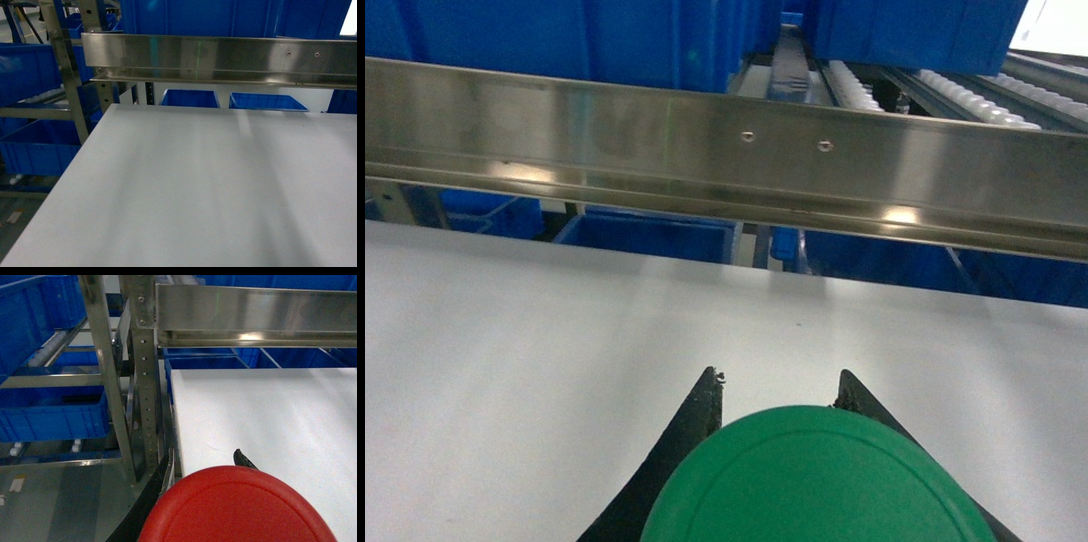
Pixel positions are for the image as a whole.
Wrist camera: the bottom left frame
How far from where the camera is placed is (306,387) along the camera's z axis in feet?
1.585

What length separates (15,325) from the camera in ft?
1.758

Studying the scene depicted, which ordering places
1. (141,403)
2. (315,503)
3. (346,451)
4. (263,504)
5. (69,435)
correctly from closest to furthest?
(263,504), (315,503), (346,451), (141,403), (69,435)

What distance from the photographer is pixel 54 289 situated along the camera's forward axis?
27.13 inches

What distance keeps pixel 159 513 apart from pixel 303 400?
1.530 ft

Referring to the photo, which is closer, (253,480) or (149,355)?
(253,480)

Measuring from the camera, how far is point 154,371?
0.615 metres

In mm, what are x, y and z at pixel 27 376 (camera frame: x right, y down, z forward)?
(-370, -93, 534)

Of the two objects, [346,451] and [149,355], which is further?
[149,355]

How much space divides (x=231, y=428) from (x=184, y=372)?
16.5 centimetres

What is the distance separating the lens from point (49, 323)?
71.1 cm

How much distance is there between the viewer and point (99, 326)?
0.473 meters

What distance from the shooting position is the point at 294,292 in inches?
13.87

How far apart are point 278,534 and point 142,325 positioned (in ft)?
1.692

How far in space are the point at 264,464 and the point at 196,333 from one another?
0.841 ft

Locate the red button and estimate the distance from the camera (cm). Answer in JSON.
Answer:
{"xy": [239, 508], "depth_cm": 6.1}

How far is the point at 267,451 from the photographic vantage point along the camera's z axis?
36.9cm

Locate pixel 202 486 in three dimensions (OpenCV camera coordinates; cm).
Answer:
(0.5, 2.0, 6.5)
